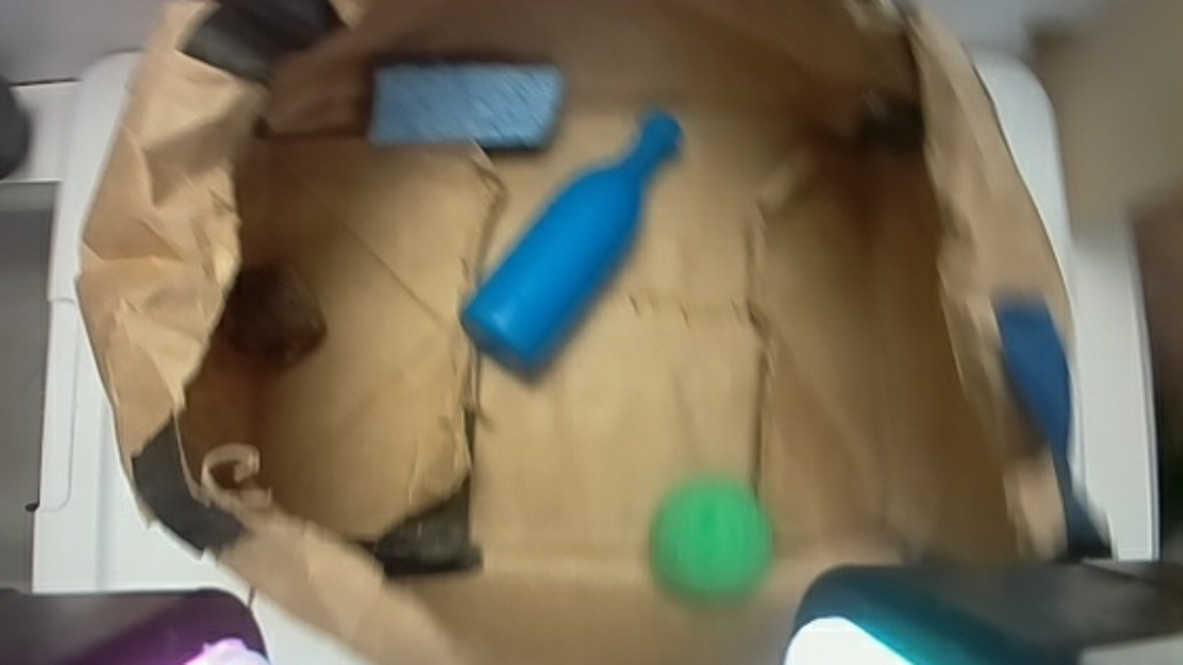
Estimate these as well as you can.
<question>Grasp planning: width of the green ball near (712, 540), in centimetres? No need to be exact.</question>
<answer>4 centimetres</answer>
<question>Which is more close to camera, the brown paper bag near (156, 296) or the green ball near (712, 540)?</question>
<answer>The brown paper bag</answer>
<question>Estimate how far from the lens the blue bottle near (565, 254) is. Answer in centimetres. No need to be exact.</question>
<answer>24 centimetres</answer>
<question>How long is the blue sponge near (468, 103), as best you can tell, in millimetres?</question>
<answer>70 millimetres</answer>
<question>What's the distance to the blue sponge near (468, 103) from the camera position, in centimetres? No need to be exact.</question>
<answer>26 centimetres</answer>
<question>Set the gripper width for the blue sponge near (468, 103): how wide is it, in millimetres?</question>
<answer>29 millimetres</answer>
